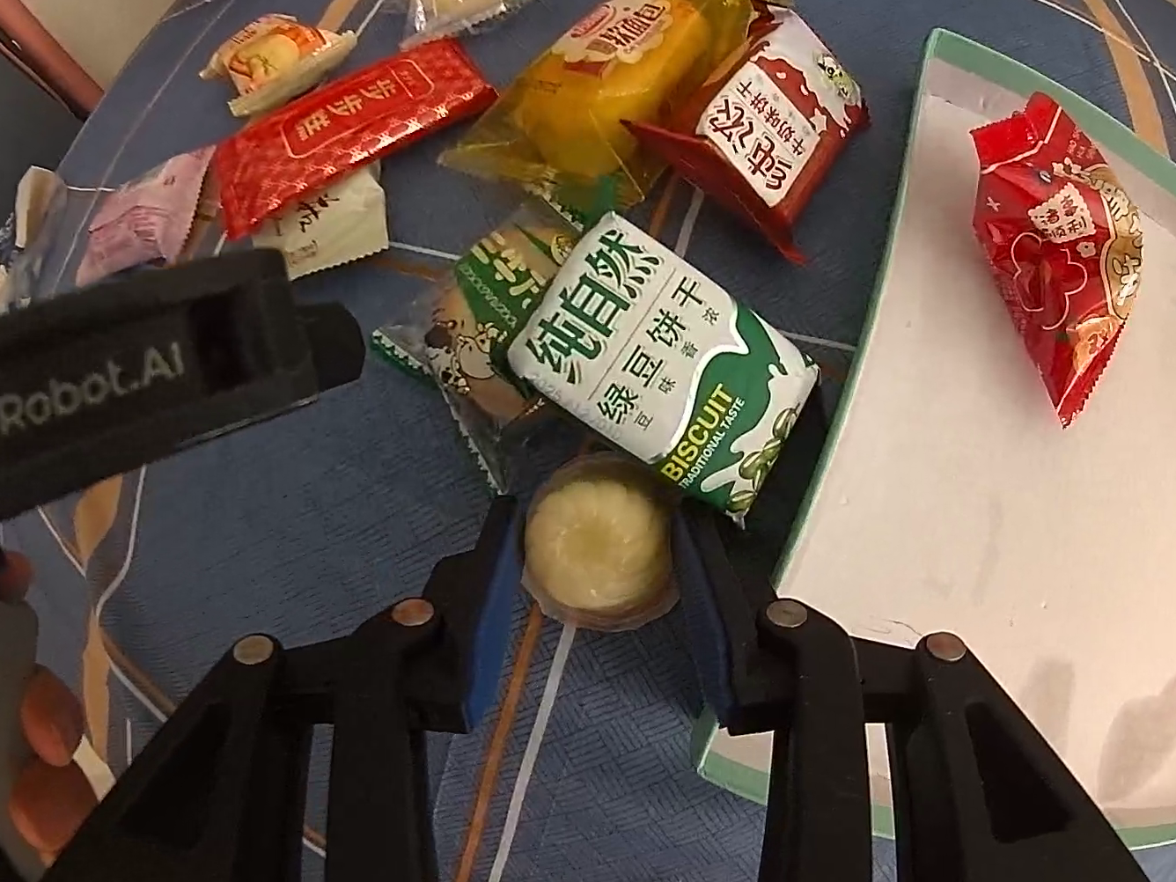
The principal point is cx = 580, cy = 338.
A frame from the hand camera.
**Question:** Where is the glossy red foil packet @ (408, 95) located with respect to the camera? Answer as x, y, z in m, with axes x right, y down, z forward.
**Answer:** (-0.069, -0.102, 0.177)

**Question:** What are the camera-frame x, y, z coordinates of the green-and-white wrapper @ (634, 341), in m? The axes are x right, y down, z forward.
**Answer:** (0.008, -0.005, 0.110)

